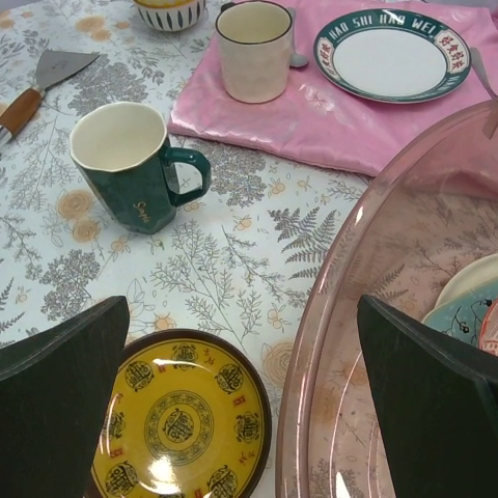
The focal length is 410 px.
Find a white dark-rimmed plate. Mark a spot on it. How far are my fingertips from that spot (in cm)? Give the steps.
Where the fingertips would meet: pixel (241, 306), depth ~ 14.9 cm
White dark-rimmed plate: pixel (395, 56), depth ~ 54.3 cm
Forward = object depth - fingertip depth = 54.3 - 14.9 = 39.4 cm
Right of the fingertips ~ 20.4 cm
Down from the fingertips ~ -28.4 cm
Straight-line distance = sqrt(forward**2 + right**2 + down**2) = sqrt(39.4**2 + 20.4**2 + (-28.4)**2) = 52.7 cm
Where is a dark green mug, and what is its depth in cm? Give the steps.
Location: (123, 155)
Edges: (94, 110), (176, 207)
Size in the image = sqrt((176 - 94)**2 + (207 - 110)**2) = 127 px
Physical size ~ 11.4 cm
Distance = focal length * physical size / size in the image = 410 * 11.4 / 127 = 36.8 cm
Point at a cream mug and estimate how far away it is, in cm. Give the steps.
Location: (255, 30)
Edges: (220, 51), (291, 51)
Size in the image = 291 - 220 = 71 px
Physical size ~ 8.2 cm
Distance = focal length * physical size / size in the image = 410 * 8.2 / 71 = 47.4 cm
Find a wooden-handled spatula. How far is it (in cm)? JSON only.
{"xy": [56, 66], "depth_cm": 57.9}
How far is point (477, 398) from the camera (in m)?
0.071
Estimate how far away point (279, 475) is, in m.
0.171
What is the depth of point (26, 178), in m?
0.473
